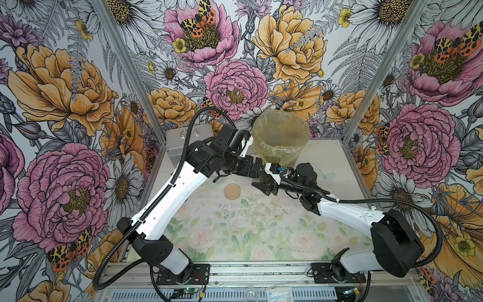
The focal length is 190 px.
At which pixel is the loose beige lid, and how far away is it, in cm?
(232, 191), 99.6 cm
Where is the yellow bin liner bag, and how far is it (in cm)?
(280, 135), 102.3 cm
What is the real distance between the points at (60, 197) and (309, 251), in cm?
90.8
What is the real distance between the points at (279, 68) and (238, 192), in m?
0.647
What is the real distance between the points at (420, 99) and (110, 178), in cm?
127.4
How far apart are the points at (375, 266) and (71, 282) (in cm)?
92.7
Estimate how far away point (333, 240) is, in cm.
84.0
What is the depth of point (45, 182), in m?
0.539
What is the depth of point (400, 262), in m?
0.423
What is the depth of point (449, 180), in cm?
63.8
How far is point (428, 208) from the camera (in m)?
0.714
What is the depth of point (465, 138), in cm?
59.3
